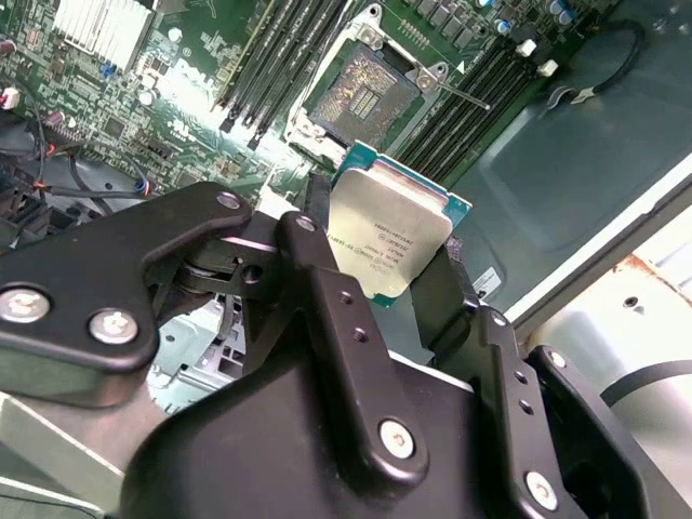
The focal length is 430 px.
camera-to-cpu located at (391, 241) distance: 14.6 centimeters
the surface at (367, 207) depth from viewpoint: 13.9 centimeters
camera proximity the surface at (39, 58) vs the surface at (353, 294): the surface at (353, 294)
the surface at (614, 471) observed depth: 8.6 centimeters
the surface at (197, 260) depth: 9.8 centimeters
the surface at (349, 74) observed depth: 27.7 centimeters
the surface at (66, 90) camera range: 28.0 centimeters
the surface at (353, 294) / the cpu located at (391, 241) distance: 6.1 centimeters
